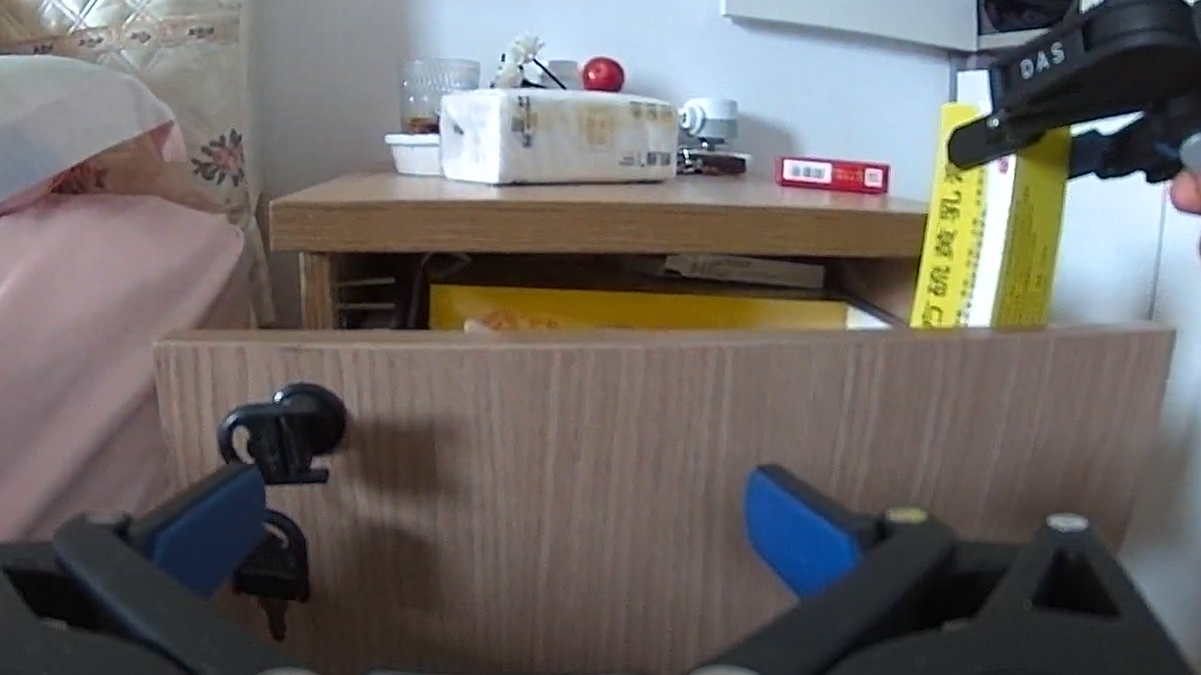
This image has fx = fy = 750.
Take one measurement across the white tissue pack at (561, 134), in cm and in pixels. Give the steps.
True span: about 15.2 cm
Endpoints: (441, 137), (677, 133)
Span in pixels = sqrt((677 - 441)^2 + (137 - 133)^2) = 236 px
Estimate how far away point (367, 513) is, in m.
0.214
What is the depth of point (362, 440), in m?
0.209
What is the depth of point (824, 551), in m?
0.102
